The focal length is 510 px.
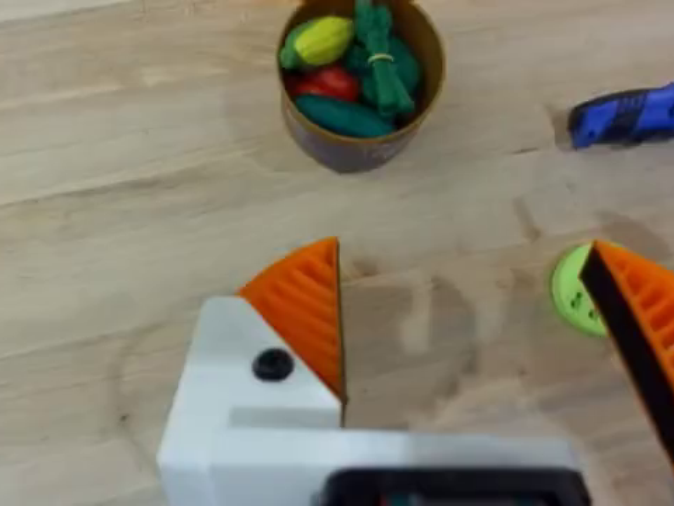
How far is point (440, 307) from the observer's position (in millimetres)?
461

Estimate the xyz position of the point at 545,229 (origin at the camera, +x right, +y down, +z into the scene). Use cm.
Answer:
(19.8, -2.2, 48.6)

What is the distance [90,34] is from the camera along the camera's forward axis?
0.49 m

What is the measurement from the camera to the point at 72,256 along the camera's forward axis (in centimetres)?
44.4

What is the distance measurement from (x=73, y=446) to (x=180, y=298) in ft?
0.47

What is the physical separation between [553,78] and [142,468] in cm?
53.2

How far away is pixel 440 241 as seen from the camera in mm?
478

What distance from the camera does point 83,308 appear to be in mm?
437

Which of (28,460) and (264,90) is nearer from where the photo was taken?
(28,460)

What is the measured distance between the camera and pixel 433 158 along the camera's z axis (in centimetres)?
49.5

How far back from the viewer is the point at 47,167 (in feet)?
1.50

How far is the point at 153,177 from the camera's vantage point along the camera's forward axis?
466mm

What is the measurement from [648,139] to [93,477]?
59.2 centimetres

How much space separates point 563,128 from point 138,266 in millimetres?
428

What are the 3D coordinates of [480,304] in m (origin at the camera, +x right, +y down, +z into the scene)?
(0.130, 0.046, 0.462)

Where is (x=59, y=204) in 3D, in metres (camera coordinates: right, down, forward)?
(-0.245, -0.043, 0.452)

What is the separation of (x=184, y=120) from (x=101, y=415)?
27.0cm

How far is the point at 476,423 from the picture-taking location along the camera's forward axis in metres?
0.44

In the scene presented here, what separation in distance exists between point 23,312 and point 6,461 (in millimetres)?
119

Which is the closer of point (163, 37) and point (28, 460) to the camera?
point (28, 460)
